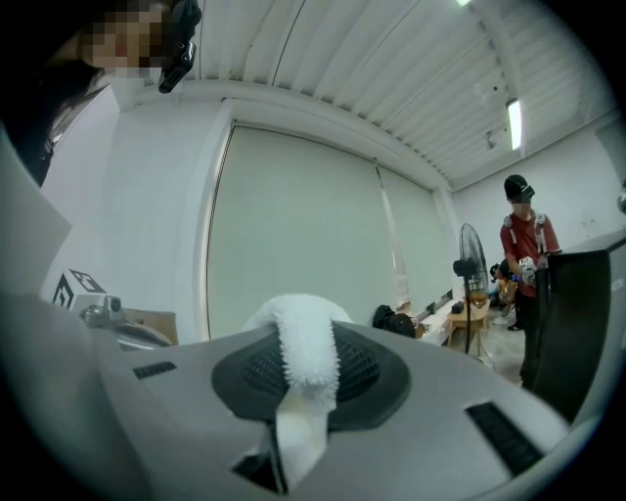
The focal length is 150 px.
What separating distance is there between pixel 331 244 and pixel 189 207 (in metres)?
0.981

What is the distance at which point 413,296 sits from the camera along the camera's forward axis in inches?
59.16

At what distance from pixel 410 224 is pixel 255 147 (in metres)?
1.996

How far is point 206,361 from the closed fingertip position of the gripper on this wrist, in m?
0.074

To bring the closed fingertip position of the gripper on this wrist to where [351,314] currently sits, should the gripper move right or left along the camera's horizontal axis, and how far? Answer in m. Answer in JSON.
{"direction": "right", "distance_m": 0.325}

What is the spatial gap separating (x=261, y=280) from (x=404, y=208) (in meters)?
1.939

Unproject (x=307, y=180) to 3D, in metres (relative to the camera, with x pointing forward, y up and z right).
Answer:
(1.217, 0.587, -0.046)

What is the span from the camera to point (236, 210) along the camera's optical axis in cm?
90.7

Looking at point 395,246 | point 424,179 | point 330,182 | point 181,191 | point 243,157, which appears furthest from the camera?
point 424,179

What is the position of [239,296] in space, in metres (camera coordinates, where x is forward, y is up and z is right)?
(0.799, -0.285, -0.437)

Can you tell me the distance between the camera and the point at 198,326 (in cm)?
55.0

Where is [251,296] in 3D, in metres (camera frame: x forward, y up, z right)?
(0.831, -0.297, -0.369)

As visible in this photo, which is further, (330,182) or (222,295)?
(330,182)

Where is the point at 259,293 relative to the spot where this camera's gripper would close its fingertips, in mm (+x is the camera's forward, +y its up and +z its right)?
(752, -225, -321)

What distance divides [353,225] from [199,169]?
4.104ft

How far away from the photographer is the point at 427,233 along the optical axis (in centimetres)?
192.8

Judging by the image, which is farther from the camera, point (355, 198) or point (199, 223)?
point (355, 198)

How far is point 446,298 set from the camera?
1.929m

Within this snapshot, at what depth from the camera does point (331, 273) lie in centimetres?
112.1

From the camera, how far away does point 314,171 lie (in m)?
1.272

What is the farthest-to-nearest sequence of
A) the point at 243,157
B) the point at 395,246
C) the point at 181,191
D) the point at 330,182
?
the point at 395,246 → the point at 330,182 → the point at 243,157 → the point at 181,191

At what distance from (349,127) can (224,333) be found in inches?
83.37

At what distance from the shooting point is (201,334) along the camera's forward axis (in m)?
0.564

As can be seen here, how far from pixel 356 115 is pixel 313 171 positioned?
0.988 metres

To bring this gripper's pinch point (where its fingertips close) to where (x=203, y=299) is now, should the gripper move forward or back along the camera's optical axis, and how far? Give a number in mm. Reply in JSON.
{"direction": "forward", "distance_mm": 561}

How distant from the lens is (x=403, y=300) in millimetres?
1431

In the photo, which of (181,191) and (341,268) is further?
(341,268)
